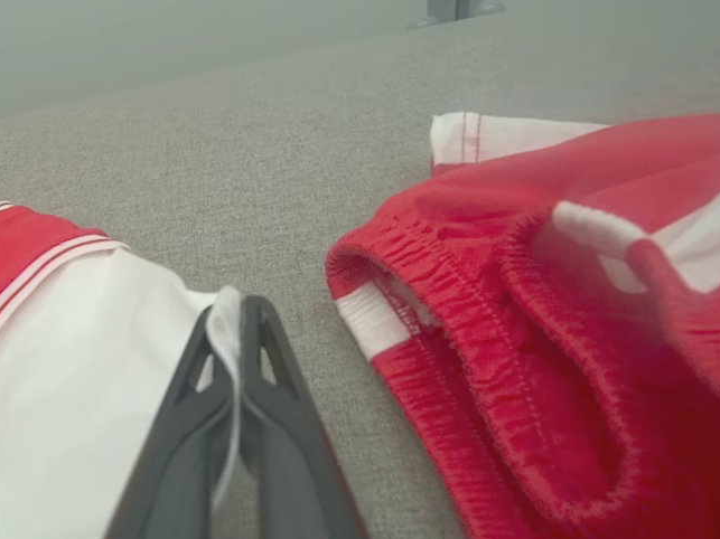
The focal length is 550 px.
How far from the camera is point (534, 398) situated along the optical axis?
13.6 cm

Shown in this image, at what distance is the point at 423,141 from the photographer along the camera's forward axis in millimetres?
234

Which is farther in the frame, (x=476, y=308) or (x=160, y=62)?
(x=160, y=62)

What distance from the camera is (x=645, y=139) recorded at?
18.4 cm

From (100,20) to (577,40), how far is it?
0.441m

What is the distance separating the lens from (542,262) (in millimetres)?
142

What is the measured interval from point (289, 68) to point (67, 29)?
35.1cm

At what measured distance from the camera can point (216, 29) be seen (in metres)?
0.534

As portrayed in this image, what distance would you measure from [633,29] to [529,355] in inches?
9.01

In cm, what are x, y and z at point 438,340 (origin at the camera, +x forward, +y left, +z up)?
(15.6, -1.9, -1.8)

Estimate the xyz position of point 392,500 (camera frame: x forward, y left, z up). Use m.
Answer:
(0.138, -0.007, -0.054)

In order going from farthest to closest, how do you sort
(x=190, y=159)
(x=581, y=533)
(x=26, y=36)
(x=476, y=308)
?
(x=26, y=36) > (x=190, y=159) > (x=476, y=308) > (x=581, y=533)

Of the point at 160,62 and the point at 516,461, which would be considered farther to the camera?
the point at 160,62

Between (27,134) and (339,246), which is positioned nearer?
(339,246)

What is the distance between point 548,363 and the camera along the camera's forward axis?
0.453ft

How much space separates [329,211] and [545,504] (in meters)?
0.117

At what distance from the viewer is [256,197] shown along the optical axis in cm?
21.3

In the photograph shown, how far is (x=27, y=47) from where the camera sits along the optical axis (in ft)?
1.642

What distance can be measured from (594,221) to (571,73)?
16.6cm

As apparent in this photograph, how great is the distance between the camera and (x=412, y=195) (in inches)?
6.44

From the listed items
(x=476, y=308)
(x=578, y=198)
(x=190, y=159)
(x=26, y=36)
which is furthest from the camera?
(x=26, y=36)

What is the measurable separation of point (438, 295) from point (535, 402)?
3.0cm

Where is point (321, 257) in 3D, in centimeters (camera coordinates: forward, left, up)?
(18.9, 1.3, 0.4)
